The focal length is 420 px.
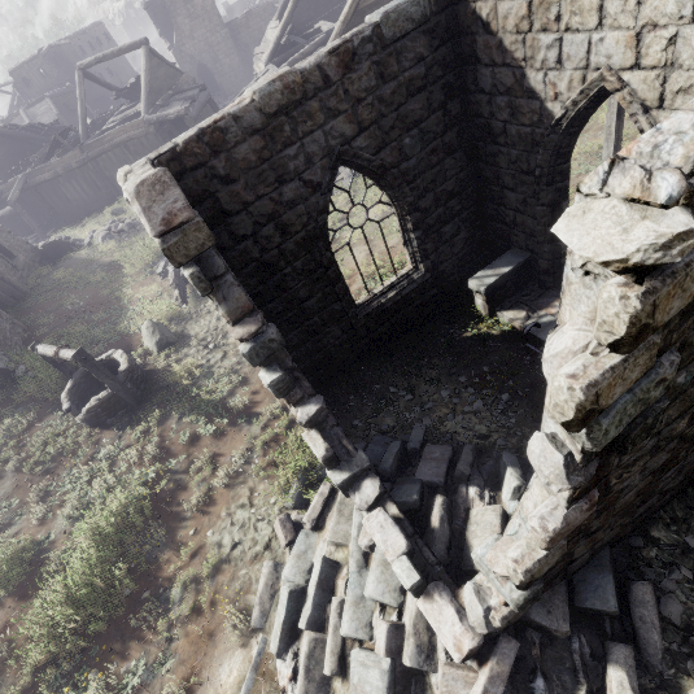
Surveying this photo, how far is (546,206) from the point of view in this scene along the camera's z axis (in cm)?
732

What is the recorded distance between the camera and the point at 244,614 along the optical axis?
594cm

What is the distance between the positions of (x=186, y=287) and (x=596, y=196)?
1418 cm

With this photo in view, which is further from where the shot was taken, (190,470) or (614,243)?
(190,470)

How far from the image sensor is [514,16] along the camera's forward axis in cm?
583

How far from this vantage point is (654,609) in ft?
14.6

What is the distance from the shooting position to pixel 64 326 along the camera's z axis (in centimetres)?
1379

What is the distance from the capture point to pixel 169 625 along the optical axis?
613cm

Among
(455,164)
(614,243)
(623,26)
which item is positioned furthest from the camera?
(455,164)

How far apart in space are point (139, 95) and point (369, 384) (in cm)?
3223

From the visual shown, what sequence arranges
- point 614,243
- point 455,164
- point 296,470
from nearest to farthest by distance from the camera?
point 614,243 < point 296,470 < point 455,164

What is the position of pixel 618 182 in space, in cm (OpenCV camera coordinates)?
(122, -74, 193)

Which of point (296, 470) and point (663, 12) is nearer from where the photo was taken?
point (663, 12)

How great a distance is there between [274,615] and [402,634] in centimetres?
214

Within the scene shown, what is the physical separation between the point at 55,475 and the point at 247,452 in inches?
181

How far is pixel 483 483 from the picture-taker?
19.3 ft

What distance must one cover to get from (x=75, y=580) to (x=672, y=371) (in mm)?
8011

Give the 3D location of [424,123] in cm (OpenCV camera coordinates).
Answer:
(133, -383, 727)

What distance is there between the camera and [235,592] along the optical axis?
20.4ft

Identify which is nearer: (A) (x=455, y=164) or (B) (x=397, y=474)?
(B) (x=397, y=474)

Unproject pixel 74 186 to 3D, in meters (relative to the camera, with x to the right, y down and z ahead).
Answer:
(-16.99, -10.00, 25.38)

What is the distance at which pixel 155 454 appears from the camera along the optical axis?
8699 millimetres

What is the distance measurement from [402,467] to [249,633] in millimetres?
3216
